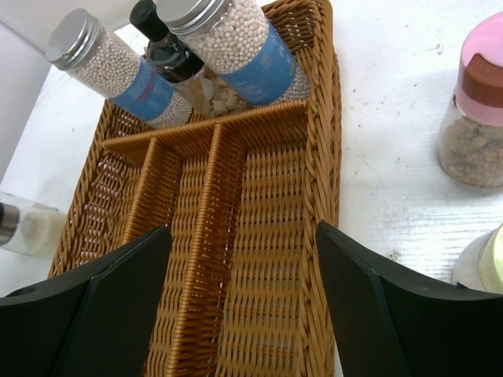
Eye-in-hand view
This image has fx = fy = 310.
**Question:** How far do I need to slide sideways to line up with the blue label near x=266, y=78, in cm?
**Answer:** Right by 1.7cm.

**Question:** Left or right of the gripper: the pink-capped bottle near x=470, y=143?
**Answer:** Right.

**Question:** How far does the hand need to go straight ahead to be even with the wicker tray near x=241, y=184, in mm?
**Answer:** 123mm.

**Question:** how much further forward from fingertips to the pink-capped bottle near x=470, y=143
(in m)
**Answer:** 0.058m.

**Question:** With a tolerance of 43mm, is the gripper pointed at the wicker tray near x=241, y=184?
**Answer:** No.

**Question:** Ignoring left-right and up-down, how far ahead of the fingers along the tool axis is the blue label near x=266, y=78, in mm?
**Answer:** 150mm.

